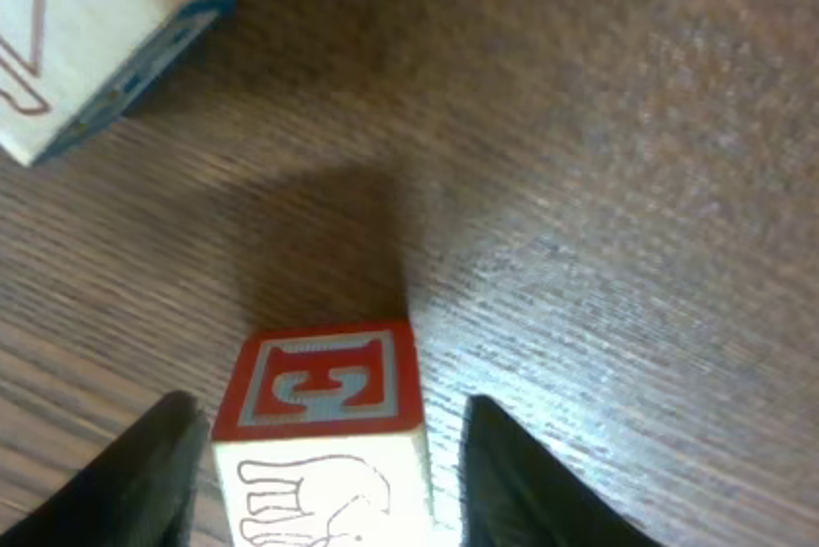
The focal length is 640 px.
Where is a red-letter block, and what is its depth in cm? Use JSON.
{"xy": [320, 432], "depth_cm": 8.8}
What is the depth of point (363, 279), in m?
0.11
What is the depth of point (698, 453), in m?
0.12
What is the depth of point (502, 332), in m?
0.11
